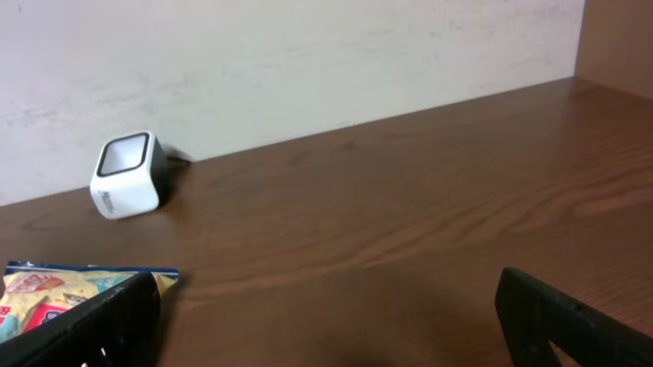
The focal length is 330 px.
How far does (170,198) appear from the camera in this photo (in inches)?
19.35

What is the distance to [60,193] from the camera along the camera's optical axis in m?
0.587

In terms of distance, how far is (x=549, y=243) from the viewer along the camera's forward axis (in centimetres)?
28.7

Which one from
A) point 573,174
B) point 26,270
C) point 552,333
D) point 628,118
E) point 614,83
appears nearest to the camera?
point 552,333

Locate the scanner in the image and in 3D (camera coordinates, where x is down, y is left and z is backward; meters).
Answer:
[129, 175], at (-0.009, 0.263, -0.445)

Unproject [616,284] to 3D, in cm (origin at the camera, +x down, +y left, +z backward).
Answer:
(7.6, -21.7, -24.3)

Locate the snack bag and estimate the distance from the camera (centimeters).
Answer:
(61, 291), 26.0 centimeters

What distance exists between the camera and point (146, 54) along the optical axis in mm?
492

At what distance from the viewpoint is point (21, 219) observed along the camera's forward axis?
52.8 cm

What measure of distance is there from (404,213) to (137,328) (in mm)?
311

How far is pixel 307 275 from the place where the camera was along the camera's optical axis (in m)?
0.312

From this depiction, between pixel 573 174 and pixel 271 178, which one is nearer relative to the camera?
pixel 573 174

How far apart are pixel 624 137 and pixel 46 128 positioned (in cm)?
82.8

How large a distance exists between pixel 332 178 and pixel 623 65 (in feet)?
1.574

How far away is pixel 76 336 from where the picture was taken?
2.43 inches

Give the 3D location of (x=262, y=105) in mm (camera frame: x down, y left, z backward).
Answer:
(-126, 100, -546)

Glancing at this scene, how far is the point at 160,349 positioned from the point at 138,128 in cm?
39.2

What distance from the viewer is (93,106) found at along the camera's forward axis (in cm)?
52.1
